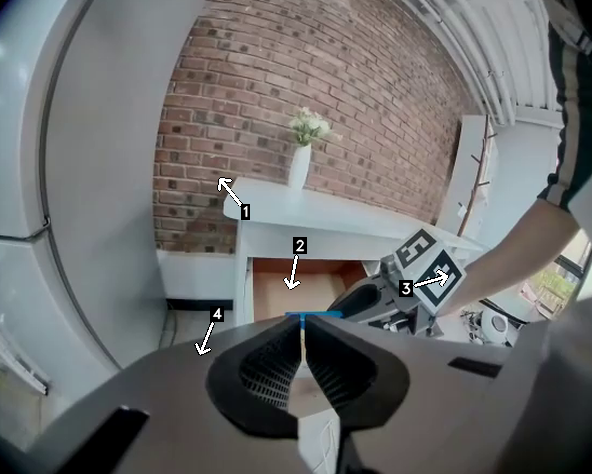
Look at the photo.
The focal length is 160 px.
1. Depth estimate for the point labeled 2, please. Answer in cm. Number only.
40.3
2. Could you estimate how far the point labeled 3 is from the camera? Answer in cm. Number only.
14.5
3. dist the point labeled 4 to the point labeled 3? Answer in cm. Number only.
23.0
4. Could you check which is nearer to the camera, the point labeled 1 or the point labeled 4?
point labeled 4
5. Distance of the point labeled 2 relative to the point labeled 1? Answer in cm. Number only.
54.4
